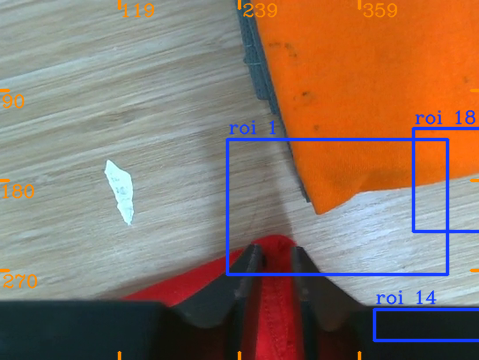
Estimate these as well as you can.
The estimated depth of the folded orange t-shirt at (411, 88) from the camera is 11.3 cm.
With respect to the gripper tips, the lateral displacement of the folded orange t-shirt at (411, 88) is 4.6 cm right.
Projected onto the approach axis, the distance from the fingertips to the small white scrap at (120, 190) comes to 2.3 cm.
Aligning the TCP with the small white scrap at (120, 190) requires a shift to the left.
